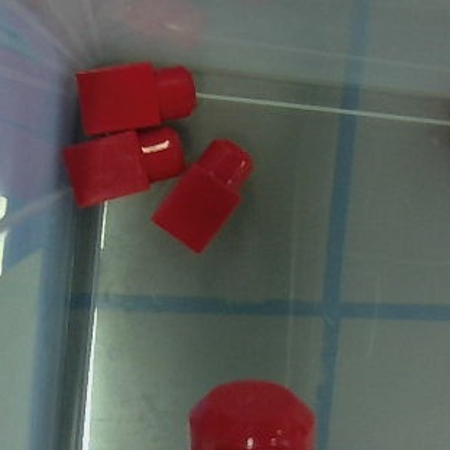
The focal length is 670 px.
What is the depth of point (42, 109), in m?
0.29
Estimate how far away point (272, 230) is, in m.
0.38
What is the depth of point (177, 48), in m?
0.32
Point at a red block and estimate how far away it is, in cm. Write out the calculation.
Position in the image: (203, 200)
Endpoints: (175, 236), (242, 149)
Span in the image = sqrt((242 - 175)^2 + (236 - 149)^2) = 110 px
Physical span: about 5.6 cm
Depth = focal length * physical span / span in the image = 670 * 5.6 / 110 = 34.1 cm
